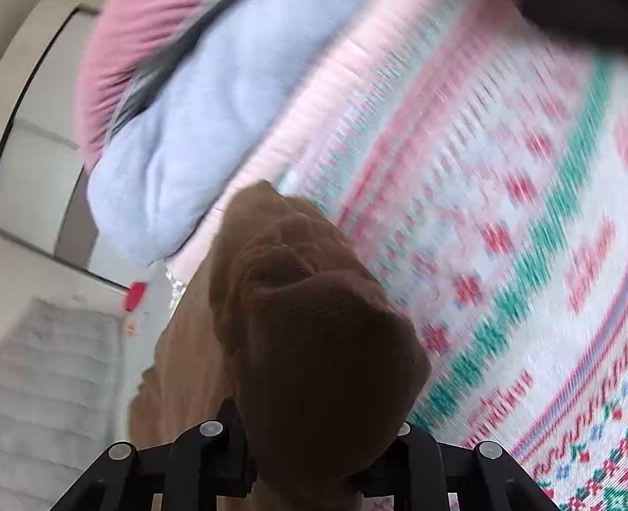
### What distance is the spot at (178,111) from the camera at? (Unit: cm) Reply in plain English.
Estimated at 35.7 cm.

### Does the spot at (508,341) lie beyond 5.4 cm of the camera? Write 1 for yes and 0 for no.
1

### Compared with the spot at (481,218), is the spot at (122,331) farther from the camera? Write 1 for yes and 0 for no.
1

